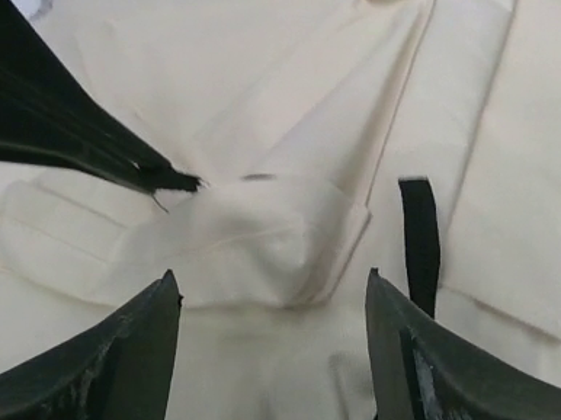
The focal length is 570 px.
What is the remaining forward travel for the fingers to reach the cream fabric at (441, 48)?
12.4 cm.
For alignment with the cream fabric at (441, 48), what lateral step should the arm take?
Right 6.8 cm.
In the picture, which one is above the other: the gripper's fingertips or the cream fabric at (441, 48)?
The cream fabric at (441, 48).
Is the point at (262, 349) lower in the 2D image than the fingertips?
Yes.
